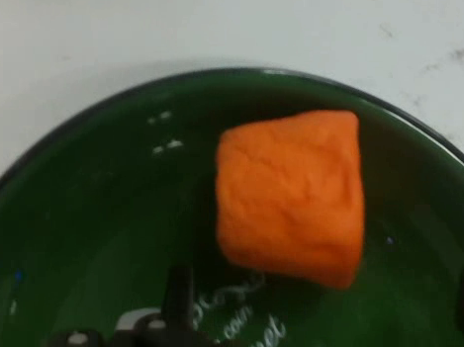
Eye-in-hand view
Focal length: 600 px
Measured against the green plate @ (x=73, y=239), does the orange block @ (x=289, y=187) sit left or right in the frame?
right
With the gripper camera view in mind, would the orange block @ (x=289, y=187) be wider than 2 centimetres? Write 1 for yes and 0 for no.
1
